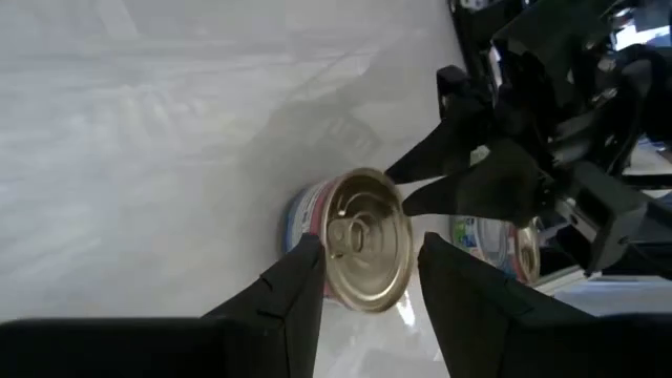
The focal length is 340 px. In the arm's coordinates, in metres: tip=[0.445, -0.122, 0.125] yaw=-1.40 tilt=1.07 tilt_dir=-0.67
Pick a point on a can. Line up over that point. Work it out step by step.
Can: at (347, 210)
Spot straight below the gripper: (196, 264)
Error right in the image ≈ 0.059 m
Error up in the image ≈ 0.031 m
Image right, in the arm's axes = (cos(yaw), sin(yaw)) = (cos(-1.40), sin(-1.40)) = (0.170, -0.985)
Image up, in the arm's axes = (-sin(yaw), cos(yaw)) = (0.985, 0.170)
Move = error right · image right + error up · image up = 0.059 · (0.170, -0.985) + 0.031 · (0.985, 0.170) = (0.041, -0.053) m
Goal = tip + move = (0.445, -0.122) + (0.041, -0.053) = (0.486, -0.175) m
Length of the move = √(0.041² + (-0.053)²) = 0.067 m
Lined up before moving (within 0.02 m)? 0.067 ≥ 0.02, so no
